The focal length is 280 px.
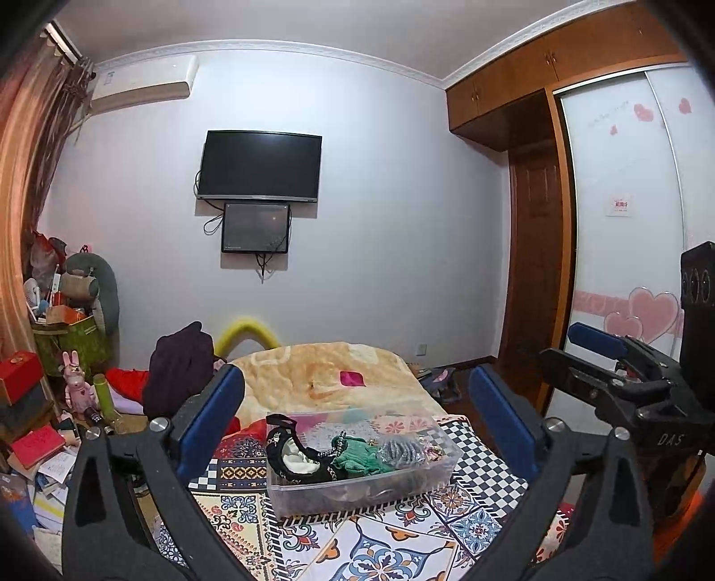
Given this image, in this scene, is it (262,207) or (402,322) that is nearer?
(262,207)

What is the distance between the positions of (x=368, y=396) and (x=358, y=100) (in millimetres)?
1902

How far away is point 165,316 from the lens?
4.588 feet

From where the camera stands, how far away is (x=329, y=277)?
1758mm

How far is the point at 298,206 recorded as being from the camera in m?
1.63

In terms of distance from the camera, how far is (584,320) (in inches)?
41.41

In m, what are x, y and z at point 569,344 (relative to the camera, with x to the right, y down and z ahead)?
(1.122, 0.295, 1.117)

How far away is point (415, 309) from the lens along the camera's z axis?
2.02 meters

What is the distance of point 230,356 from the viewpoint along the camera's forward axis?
1561 millimetres

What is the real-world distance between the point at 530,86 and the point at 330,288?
6.262 feet

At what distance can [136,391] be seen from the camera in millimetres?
755

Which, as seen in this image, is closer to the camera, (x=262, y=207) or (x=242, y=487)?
(x=242, y=487)

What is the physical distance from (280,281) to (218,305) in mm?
422

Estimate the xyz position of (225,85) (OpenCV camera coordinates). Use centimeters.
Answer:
(-90.1, -137.8, 131.3)

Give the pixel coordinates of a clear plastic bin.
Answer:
(358, 469)

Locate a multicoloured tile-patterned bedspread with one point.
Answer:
(389,536)

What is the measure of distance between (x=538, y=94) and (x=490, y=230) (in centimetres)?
131.6

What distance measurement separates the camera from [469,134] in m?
1.95

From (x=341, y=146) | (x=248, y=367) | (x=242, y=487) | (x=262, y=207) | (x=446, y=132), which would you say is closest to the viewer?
(x=242, y=487)
